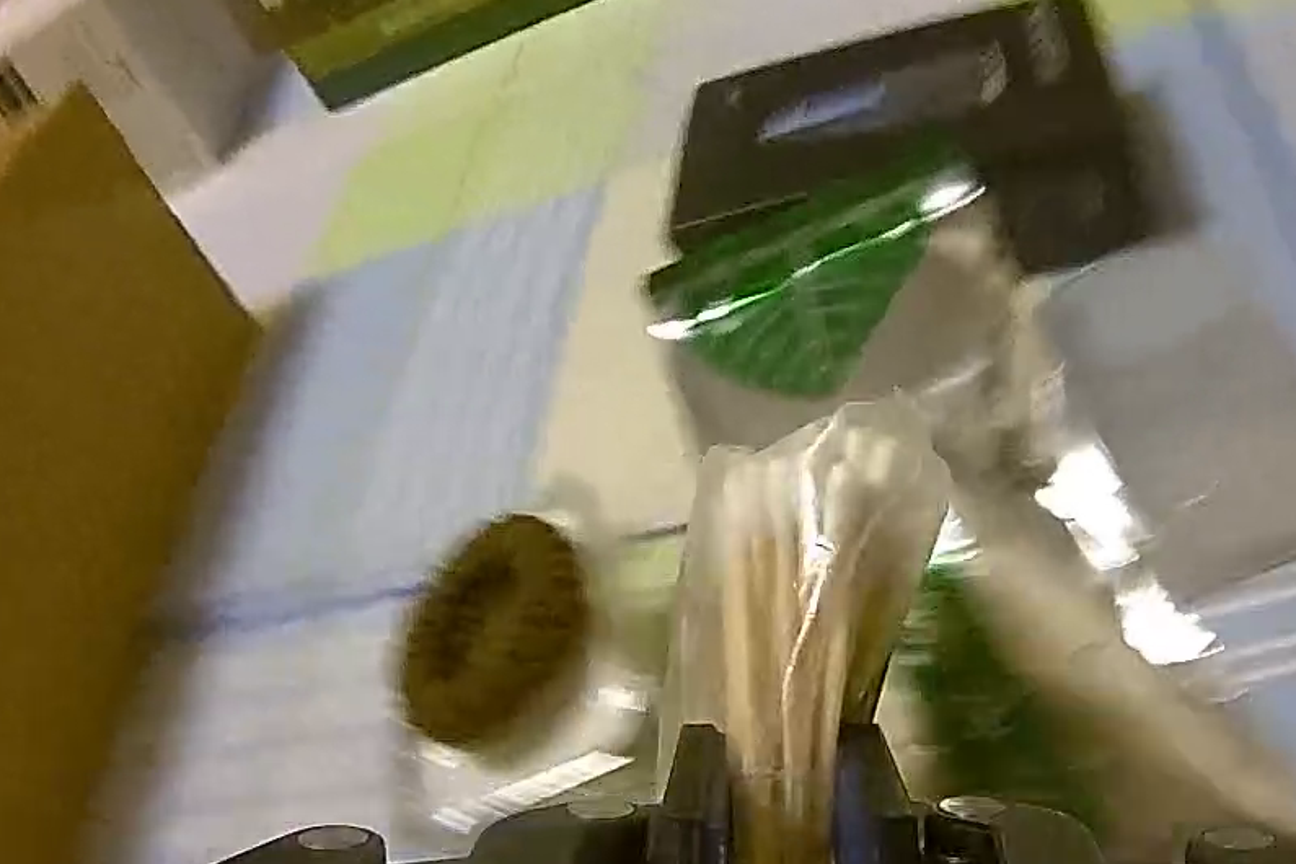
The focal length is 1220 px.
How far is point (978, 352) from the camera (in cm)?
25.2
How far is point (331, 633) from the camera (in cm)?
32.9
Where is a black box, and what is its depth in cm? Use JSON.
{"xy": [1011, 88], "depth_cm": 30.9}
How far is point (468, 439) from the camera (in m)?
0.366
